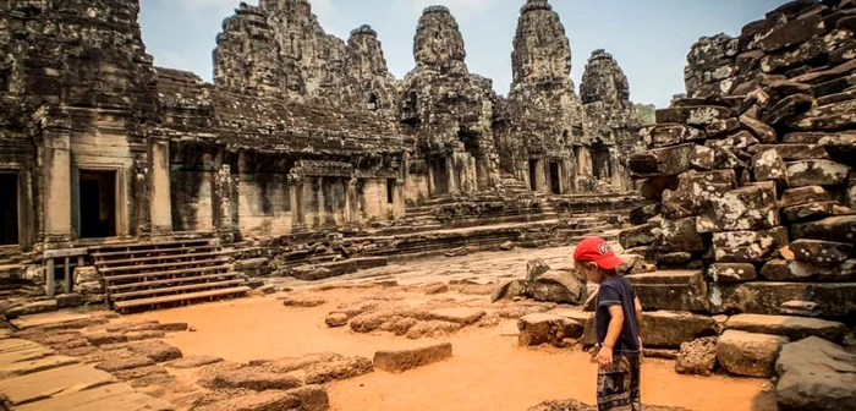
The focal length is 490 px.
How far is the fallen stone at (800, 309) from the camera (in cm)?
423.4
